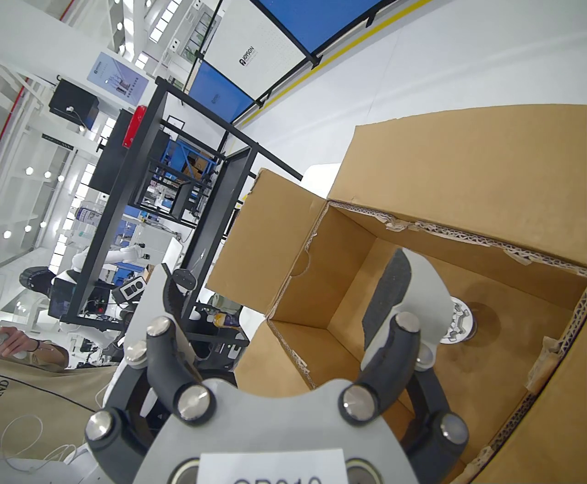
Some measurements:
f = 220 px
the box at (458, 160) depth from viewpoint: 21.4 centimetres.
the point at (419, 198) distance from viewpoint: 23.8 centimetres.
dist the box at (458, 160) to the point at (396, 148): 8.1 centimetres.
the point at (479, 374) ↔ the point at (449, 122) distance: 30.2 centimetres.
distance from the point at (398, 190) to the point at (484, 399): 27.0 centimetres.
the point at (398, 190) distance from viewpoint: 26.2 centimetres.
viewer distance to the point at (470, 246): 21.5 centimetres.
